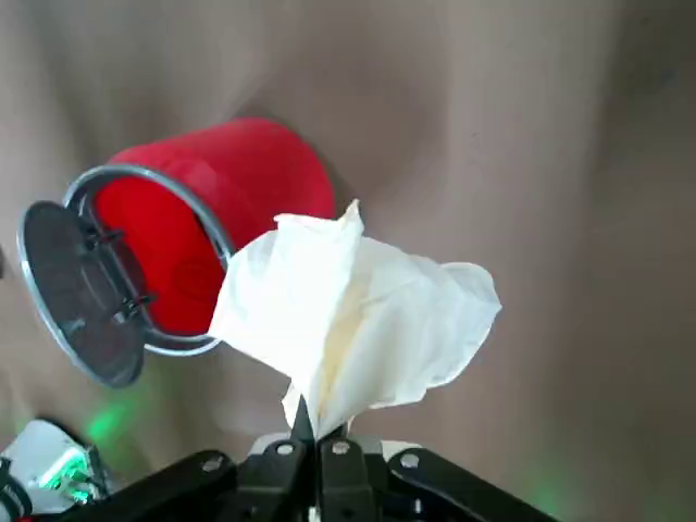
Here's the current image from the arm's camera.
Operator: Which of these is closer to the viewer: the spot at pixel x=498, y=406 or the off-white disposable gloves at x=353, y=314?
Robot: the off-white disposable gloves at x=353, y=314
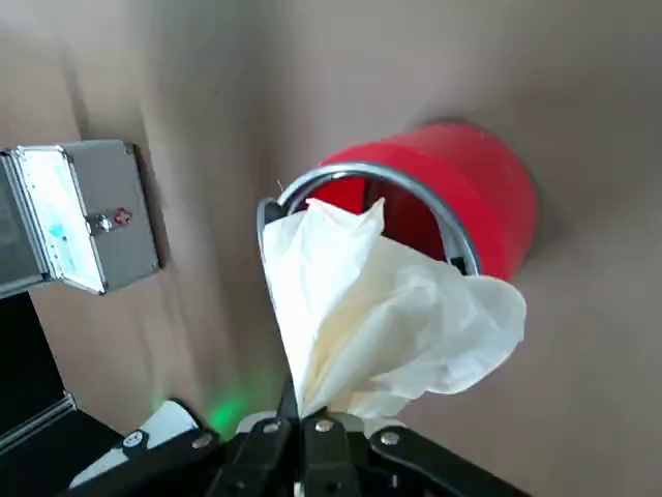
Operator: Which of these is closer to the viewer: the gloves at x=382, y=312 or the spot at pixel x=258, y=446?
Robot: the spot at pixel x=258, y=446
